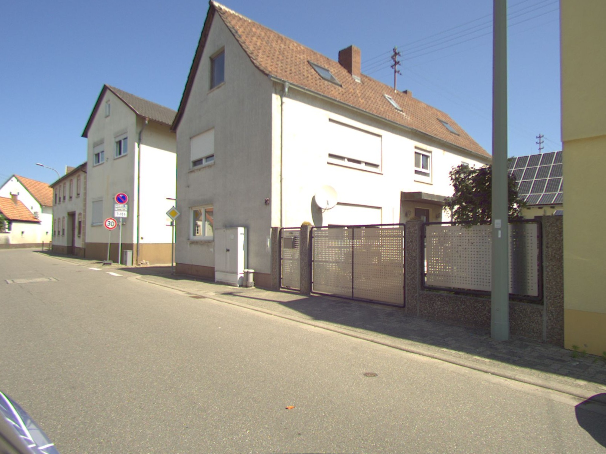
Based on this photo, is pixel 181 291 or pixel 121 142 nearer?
pixel 181 291

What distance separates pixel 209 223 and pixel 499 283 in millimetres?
10923

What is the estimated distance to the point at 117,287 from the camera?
11738 mm

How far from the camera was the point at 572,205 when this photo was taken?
5.61m

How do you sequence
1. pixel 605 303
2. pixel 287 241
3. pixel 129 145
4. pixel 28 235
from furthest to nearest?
pixel 28 235 > pixel 129 145 > pixel 287 241 > pixel 605 303

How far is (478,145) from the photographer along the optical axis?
23027mm

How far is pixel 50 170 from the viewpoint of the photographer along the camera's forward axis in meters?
36.9

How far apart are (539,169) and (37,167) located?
45165mm

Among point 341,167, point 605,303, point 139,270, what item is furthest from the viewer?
point 139,270

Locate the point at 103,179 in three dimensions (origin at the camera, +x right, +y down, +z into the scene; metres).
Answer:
(-12.18, -2.83, 23.47)

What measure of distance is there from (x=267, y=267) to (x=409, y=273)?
470 centimetres

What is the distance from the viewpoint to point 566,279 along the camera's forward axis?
523 centimetres

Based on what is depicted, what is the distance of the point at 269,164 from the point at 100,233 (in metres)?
17.1

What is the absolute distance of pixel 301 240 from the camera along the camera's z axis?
9.69 m

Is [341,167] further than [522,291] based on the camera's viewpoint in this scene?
Yes

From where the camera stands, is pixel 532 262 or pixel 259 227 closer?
pixel 532 262

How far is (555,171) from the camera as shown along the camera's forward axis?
97.7 feet

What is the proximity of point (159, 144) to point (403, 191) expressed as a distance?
1416 centimetres

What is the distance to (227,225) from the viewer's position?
1258 cm

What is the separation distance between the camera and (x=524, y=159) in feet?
108

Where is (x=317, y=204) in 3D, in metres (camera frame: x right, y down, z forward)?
(0.44, -0.69, 11.71)

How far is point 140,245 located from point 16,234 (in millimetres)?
36350

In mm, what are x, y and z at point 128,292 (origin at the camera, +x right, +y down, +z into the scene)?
(-4853, 1783, 10702)
